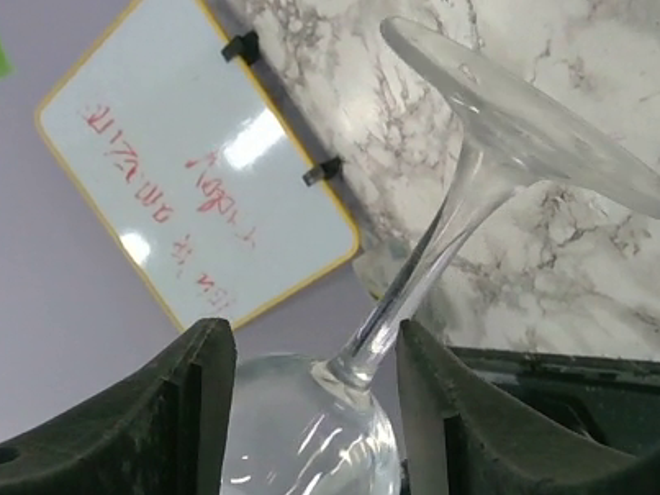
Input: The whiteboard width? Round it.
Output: 34 centimetres
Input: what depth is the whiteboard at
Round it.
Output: 71 centimetres
